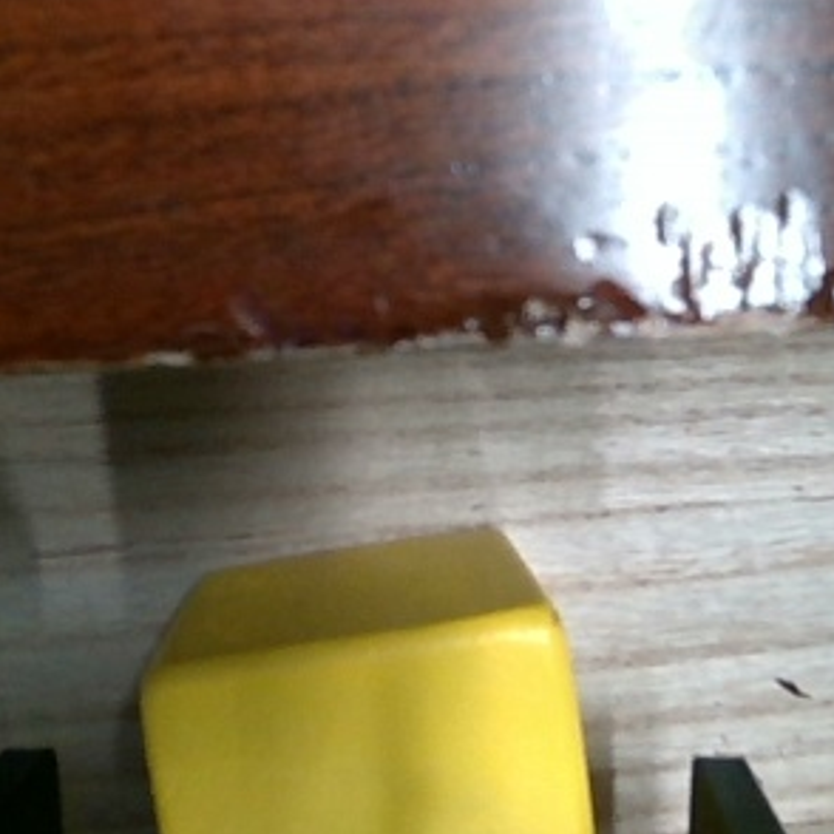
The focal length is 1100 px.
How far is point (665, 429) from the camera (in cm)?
17.4
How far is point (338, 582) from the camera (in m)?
0.149
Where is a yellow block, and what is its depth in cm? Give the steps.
Location: (367, 736)
Endpoints: (161, 828), (581, 759)
Apparent size = sqrt((581 - 161)^2 + (828 - 759)^2) = 426 px
Physical size: about 4.8 cm
Depth = focal length * physical size / apparent size = 1100 * 4.8 / 426 = 12.4 cm
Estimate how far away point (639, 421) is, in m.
0.174
